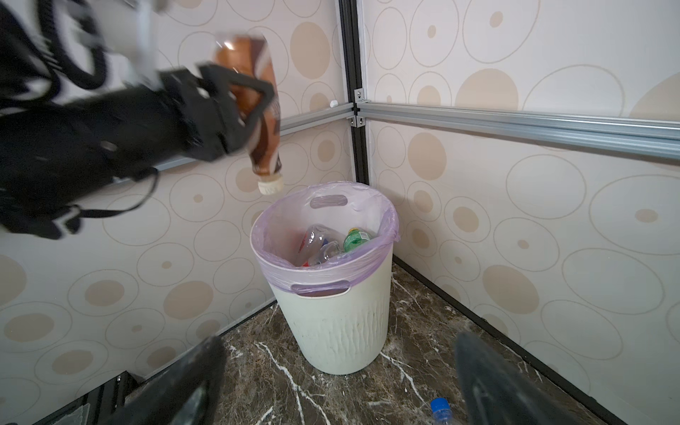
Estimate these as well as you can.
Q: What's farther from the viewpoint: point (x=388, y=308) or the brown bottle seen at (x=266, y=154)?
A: Point (x=388, y=308)
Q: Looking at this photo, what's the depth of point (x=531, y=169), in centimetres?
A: 38.5 centimetres
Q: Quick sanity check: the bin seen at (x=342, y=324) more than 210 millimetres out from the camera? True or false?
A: True
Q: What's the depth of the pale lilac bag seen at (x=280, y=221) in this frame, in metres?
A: 0.509 metres
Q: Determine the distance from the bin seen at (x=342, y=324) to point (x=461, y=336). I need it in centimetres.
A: 33.8 centimetres
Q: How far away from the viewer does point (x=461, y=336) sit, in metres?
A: 0.091 metres
